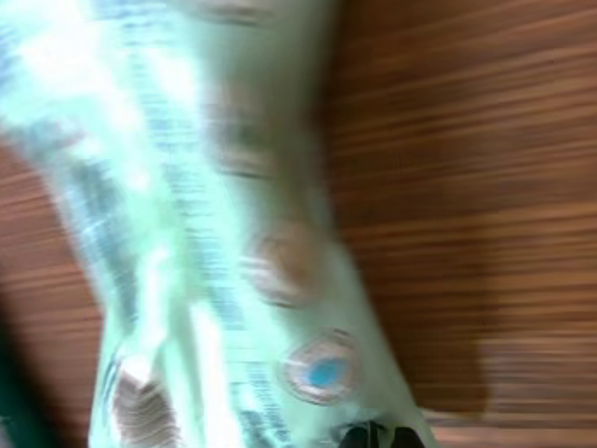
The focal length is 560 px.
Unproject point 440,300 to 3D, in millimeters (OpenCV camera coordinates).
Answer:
(28, 15, 109)

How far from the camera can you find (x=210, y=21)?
9.5cm

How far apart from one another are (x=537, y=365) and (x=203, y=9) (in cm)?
8.8

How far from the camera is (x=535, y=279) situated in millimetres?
98

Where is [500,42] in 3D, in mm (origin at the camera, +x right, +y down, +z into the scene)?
(33, -30, 89)

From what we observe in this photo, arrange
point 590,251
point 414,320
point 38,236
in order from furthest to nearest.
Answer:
point 38,236
point 414,320
point 590,251

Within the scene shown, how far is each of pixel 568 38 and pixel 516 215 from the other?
0.100 ft

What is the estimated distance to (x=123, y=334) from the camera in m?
0.133

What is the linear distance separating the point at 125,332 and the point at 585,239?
10.0cm

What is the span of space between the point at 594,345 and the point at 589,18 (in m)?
0.057

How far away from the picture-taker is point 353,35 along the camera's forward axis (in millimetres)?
101

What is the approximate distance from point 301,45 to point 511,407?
0.081m

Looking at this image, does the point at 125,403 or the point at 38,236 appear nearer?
the point at 125,403

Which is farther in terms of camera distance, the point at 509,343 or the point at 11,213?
the point at 11,213

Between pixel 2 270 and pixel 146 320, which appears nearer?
pixel 146 320

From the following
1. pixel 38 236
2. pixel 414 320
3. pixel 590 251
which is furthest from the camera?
pixel 38 236

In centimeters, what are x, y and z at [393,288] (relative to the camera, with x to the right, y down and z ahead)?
(2.0, 1.3, 11.3)

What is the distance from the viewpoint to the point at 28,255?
0.527 ft

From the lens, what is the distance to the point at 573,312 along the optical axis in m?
0.097

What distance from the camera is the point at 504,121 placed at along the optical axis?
0.093m

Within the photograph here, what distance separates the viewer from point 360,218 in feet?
0.365

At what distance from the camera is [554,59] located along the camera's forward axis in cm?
8.6

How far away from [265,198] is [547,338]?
5.9 centimetres
